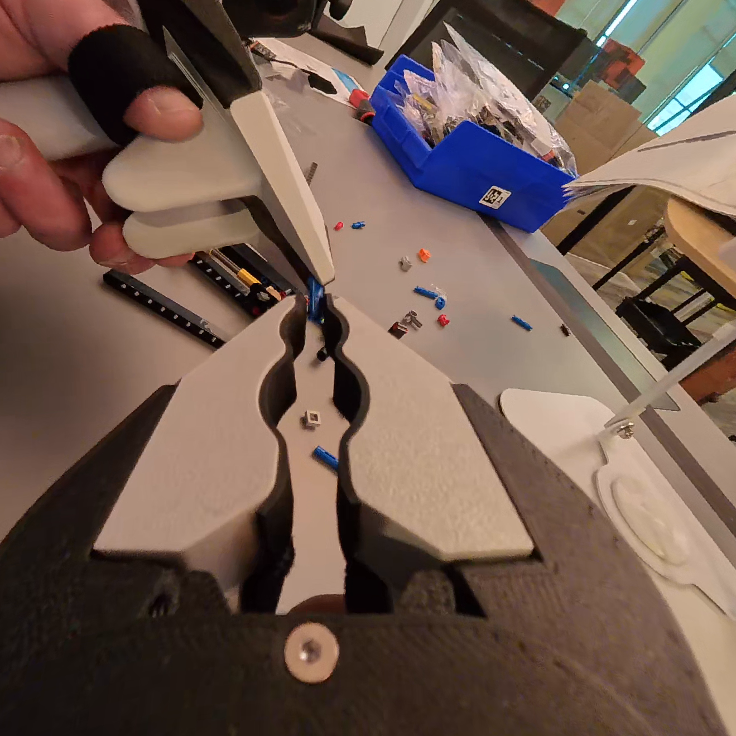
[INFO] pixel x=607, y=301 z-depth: 3.248m
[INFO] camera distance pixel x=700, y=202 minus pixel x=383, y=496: 0.231m
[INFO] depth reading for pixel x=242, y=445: 0.078m
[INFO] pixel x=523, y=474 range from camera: 0.080m
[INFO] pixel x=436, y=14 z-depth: 1.384m
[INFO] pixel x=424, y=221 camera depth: 0.550m
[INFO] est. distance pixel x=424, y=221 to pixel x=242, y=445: 0.518m
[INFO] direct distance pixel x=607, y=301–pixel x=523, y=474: 3.566m
